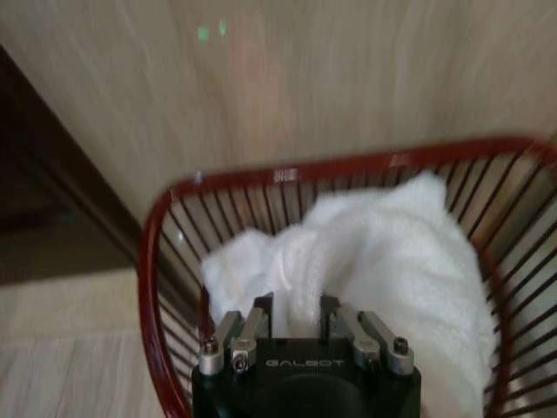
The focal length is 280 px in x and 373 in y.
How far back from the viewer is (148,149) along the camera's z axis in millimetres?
298

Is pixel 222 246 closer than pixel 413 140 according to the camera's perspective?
No

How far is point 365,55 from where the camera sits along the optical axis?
237 mm

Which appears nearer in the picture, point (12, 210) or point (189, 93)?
point (189, 93)

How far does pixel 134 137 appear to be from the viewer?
287 millimetres

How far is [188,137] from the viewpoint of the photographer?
0.289 metres

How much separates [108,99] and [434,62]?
11.62 inches

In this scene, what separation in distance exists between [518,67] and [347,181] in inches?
6.61

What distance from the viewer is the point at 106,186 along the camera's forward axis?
33.2 centimetres

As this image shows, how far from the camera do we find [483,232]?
14.09 inches

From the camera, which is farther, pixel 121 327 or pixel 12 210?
pixel 121 327

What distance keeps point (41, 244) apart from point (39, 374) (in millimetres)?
237

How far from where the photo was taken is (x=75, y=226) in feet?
1.896

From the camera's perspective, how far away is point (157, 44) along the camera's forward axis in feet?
0.742

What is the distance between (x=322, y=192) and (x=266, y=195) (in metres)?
0.063

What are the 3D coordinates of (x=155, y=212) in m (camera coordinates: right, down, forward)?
(-0.134, -0.001, 0.296)

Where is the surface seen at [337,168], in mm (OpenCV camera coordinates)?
(59, -36, 298)
